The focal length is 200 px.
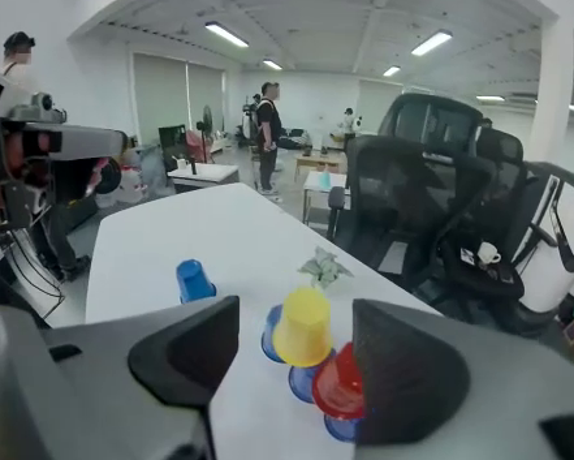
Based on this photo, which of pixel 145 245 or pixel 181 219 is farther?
pixel 181 219

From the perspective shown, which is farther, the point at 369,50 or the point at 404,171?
the point at 369,50

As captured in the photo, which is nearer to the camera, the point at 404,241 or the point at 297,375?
the point at 297,375

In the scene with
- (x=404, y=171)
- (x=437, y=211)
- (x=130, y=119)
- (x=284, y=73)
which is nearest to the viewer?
(x=404, y=171)

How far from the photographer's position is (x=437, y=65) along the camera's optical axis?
267.7cm

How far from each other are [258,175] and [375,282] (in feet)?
12.190

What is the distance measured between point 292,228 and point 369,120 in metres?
5.620

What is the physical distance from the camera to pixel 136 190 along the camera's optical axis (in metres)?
2.355

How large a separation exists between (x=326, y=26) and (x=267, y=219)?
12.388 feet

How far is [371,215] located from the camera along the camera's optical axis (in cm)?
74.0

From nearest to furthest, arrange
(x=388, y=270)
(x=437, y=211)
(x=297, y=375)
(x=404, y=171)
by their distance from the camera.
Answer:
1. (x=297, y=375)
2. (x=404, y=171)
3. (x=437, y=211)
4. (x=388, y=270)

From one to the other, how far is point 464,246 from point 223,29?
3682mm

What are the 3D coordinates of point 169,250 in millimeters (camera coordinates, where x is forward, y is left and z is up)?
(481, 308, -61)

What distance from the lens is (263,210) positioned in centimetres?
67.3

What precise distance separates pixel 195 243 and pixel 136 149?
3300mm

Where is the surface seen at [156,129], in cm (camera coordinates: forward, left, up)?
(334.5, 275.3, 200.7)

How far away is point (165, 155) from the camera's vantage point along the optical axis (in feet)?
10.518

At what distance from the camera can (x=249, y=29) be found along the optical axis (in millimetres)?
2390

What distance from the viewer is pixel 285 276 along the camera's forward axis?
16.96 inches

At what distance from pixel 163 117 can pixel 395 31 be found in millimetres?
4747

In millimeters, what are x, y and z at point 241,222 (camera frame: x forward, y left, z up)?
(610, 143, 23)

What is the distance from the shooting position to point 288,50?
139.18 inches

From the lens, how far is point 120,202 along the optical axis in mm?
2294
